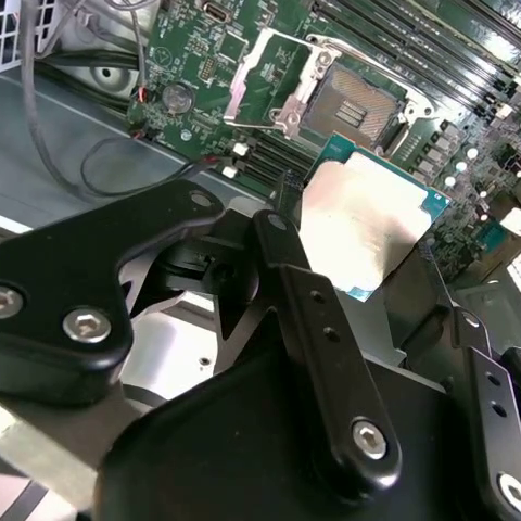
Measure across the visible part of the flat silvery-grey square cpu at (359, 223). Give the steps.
True span ≈ 4.4 cm
Opposite edges: (304, 189), (408, 253)
Span in the image = √((408 - 304)² + (253 - 189)²) = 122 px
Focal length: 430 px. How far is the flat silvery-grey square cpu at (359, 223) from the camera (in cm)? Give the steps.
Depth = focal length × true span / span in the image = 430 × 4.4 / 122 = 15.5 cm
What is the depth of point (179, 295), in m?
0.106
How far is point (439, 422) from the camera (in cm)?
8.4
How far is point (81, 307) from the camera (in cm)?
6.5
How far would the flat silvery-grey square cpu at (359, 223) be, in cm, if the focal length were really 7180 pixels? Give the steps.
Depth = focal length × true span / span in the image = 7180 × 4.4 / 122 = 259.0 cm
